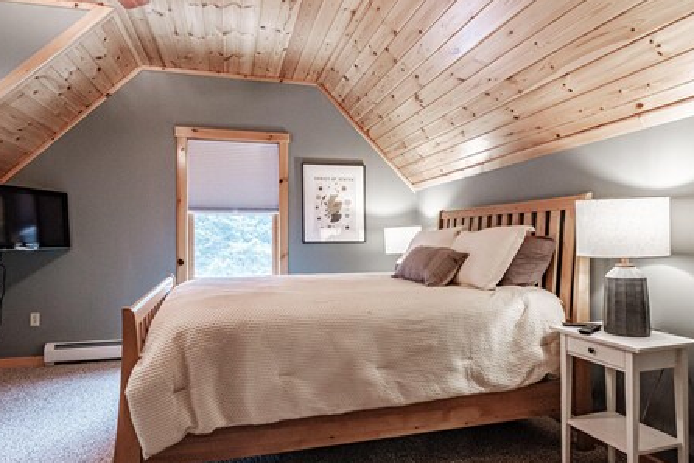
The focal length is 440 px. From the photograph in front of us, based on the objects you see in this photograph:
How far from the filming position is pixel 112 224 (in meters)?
4.05

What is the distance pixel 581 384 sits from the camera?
2299 millimetres

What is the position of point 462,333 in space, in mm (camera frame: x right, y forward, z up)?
(549, 2085, -481)

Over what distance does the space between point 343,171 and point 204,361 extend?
3.11 metres

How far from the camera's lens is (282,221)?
4443mm

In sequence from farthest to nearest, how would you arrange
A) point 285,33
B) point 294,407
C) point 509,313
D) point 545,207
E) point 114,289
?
point 114,289 > point 285,33 > point 545,207 > point 509,313 > point 294,407

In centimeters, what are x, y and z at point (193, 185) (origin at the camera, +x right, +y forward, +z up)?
(-148, 430, 45)

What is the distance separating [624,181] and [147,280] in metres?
3.85

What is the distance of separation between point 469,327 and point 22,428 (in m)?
2.58

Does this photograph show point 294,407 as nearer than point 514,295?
Yes

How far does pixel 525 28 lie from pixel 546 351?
1660mm

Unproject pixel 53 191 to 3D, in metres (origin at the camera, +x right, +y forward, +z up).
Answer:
(-2.52, 3.83, 0.34)

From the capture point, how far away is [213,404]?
5.73ft

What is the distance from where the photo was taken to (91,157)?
3989 millimetres

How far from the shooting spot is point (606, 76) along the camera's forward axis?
219cm

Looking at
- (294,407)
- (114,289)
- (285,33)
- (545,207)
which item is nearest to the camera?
(294,407)

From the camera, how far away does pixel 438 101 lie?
3288 mm

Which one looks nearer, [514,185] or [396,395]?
[396,395]

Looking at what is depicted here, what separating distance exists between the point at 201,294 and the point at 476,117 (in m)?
2.20

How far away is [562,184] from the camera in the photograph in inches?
109

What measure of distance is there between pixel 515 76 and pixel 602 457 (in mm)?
2111

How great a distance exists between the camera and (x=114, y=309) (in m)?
4.00
